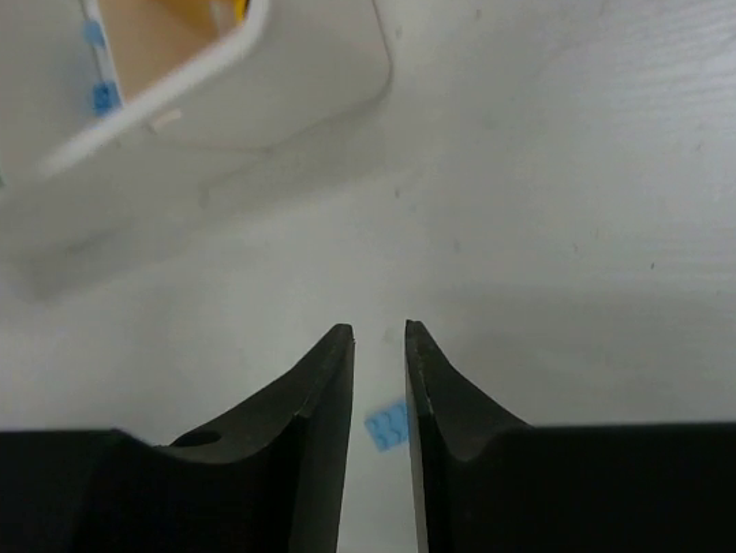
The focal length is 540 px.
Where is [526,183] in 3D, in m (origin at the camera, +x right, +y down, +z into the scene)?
(0.058, -0.034, 0.193)

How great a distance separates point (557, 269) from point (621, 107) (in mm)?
59

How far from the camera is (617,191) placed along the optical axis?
0.178m

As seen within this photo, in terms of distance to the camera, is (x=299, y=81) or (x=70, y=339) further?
(x=70, y=339)

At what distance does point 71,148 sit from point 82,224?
11.8 cm

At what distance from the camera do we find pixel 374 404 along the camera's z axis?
238 millimetres

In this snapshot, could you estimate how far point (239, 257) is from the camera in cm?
26.7

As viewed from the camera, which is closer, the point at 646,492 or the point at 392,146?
the point at 646,492

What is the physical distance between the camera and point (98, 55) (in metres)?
0.296

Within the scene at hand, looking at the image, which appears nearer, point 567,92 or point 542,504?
point 542,504

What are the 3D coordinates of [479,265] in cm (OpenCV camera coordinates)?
(4.3, -0.4, 20.6)

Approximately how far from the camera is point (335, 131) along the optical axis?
23.1 centimetres

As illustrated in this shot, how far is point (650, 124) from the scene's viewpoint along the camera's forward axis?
0.170 m

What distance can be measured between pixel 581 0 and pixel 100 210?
223 mm

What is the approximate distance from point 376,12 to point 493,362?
14.7 centimetres

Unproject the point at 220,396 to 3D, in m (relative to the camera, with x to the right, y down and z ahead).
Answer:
(-0.076, 0.062, 0.286)

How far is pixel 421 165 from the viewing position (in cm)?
21.3

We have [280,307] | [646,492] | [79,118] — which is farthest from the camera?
[79,118]

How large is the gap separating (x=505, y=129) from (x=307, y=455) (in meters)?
0.143

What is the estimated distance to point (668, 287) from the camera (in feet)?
0.569

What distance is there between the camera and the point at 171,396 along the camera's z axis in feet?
1.004

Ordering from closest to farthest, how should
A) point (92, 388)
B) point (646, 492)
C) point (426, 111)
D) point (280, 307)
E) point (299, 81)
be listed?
point (646, 492) < point (299, 81) < point (426, 111) < point (280, 307) < point (92, 388)

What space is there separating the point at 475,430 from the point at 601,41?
15.4 cm
